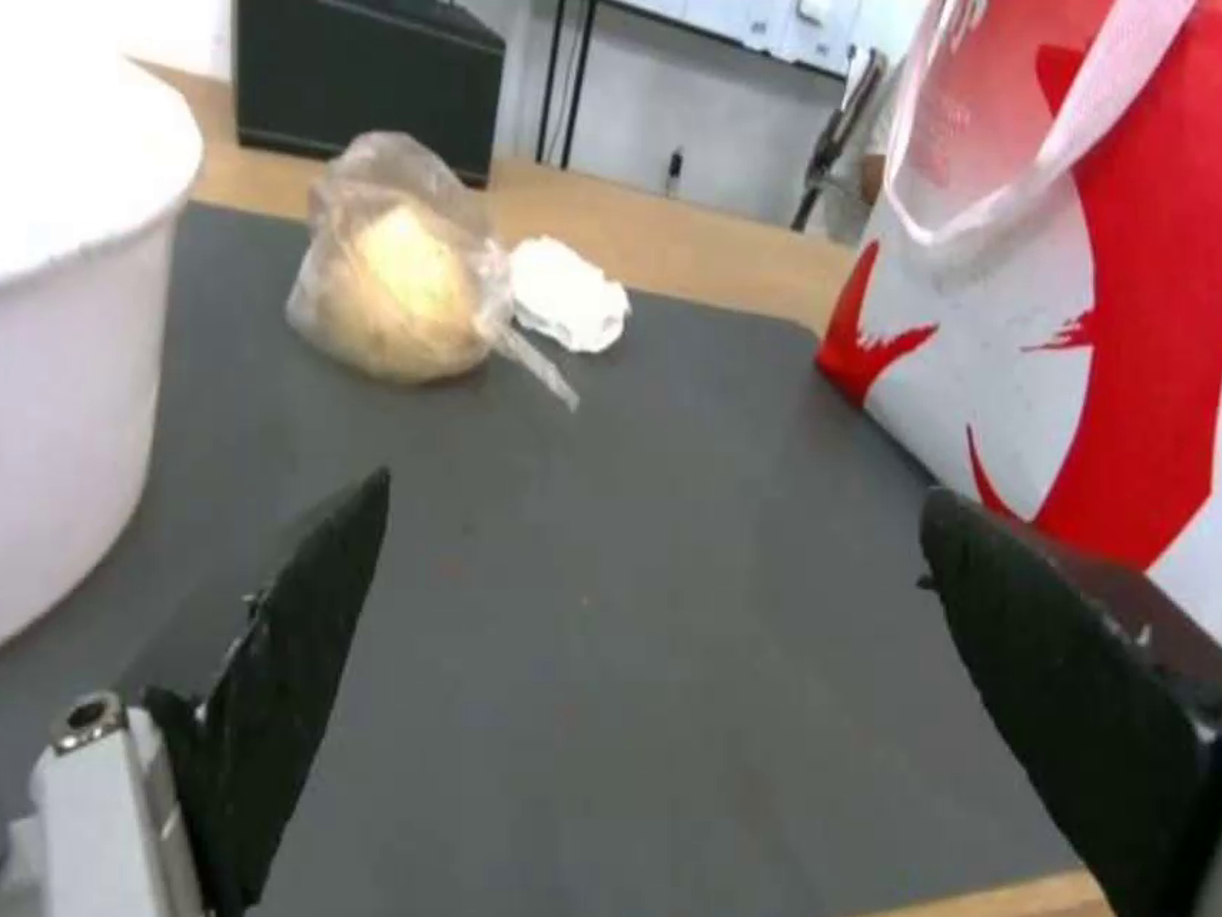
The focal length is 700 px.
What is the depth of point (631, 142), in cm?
339.3
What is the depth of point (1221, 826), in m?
0.07
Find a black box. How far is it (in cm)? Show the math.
Location: (329, 67)
Opposite edges: (234, 60), (498, 96)
Apparent size = √((498 - 234)² + (96 - 60)²) = 266 px
Physical size ≈ 19.8 cm
Distance = focal length × physical size / apparent size = 700 × 19.8 / 266 = 52.1 cm
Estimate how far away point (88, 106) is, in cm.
24.6
